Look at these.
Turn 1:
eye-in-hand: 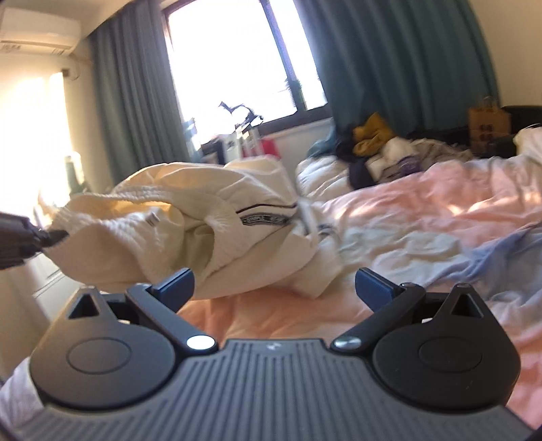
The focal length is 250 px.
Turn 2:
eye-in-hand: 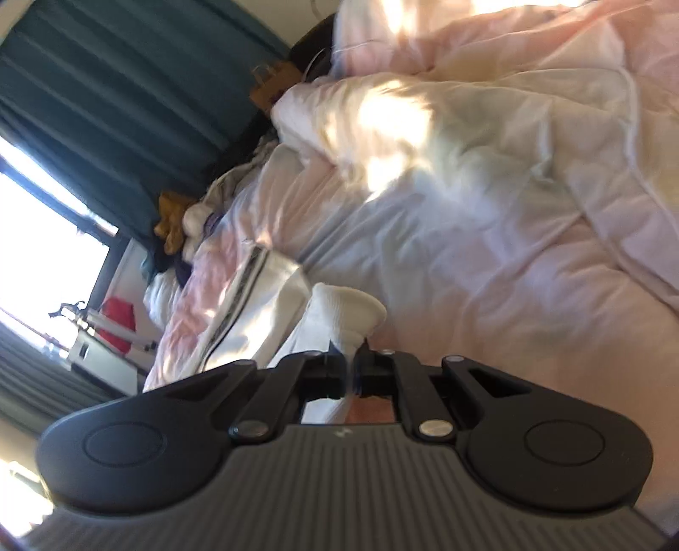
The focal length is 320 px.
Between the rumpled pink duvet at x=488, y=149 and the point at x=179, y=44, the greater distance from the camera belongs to the point at x=179, y=44.
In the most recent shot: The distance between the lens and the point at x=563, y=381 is 0.15 m.
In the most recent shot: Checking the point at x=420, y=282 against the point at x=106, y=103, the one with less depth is the point at x=420, y=282.
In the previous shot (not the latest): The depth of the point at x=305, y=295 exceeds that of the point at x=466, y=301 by 0.28 m.
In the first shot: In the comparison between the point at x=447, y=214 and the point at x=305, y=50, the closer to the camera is the point at x=447, y=214.
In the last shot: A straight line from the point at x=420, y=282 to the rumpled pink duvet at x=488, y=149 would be 0.14 m long.
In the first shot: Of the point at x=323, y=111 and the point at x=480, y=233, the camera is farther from the point at x=323, y=111.
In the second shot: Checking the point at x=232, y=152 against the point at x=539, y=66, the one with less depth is the point at x=539, y=66.
